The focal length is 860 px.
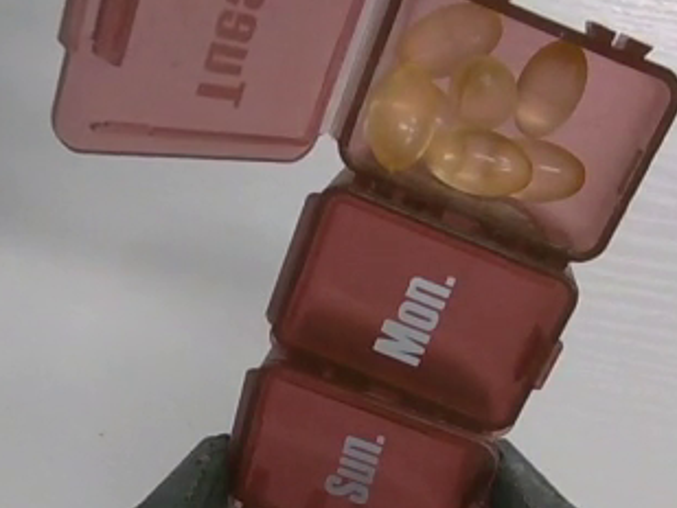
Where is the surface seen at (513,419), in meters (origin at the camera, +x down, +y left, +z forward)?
(0.024, -0.026, 0.123)

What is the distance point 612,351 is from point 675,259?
3.8 cm

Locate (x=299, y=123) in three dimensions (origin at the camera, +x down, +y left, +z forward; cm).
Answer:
(-1.7, 0.5, 11.4)

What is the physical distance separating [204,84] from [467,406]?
0.188 feet

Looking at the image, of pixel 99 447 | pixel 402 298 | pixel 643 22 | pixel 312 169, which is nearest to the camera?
pixel 402 298

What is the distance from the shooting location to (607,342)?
297mm

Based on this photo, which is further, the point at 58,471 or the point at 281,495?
the point at 58,471

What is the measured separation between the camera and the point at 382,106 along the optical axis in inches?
4.50

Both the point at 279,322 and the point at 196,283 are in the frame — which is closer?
the point at 279,322

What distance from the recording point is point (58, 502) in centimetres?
34.6

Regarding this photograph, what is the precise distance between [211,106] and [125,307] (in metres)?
0.24

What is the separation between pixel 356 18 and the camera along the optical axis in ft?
0.36

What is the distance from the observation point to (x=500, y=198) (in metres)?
0.12

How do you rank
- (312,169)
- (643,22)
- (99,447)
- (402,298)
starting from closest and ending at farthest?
1. (402,298)
2. (643,22)
3. (312,169)
4. (99,447)

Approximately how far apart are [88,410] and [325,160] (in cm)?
13.7

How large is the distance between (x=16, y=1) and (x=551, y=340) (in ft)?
0.91

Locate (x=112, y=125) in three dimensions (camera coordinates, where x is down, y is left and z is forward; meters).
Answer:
(-0.015, 0.026, 0.102)

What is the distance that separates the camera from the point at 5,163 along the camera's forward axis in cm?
33.7

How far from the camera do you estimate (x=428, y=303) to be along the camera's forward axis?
4.69 inches

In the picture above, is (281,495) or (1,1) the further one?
(1,1)

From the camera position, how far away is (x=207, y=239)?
0.32 m

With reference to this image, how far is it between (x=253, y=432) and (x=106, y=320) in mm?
219

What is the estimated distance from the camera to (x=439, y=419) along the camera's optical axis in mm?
124
